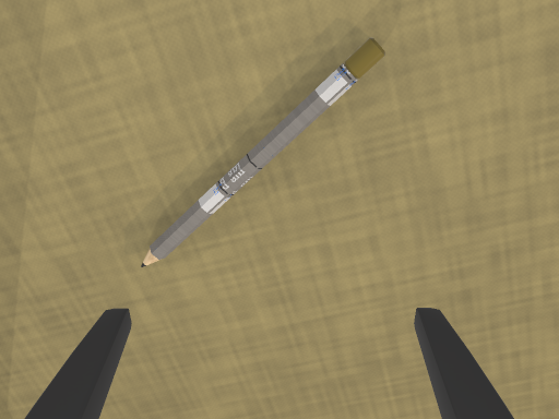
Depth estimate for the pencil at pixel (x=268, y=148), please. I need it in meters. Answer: 0.200
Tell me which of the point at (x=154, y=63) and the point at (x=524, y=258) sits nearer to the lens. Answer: point at (x=154, y=63)
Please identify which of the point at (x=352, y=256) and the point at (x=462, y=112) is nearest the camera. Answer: point at (x=462, y=112)
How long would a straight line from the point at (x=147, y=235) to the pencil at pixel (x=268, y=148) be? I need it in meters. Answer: 0.071
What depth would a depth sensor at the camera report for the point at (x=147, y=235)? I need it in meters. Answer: 0.228
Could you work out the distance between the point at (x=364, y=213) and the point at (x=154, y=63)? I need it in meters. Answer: 0.106
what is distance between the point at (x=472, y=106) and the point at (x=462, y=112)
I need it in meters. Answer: 0.004
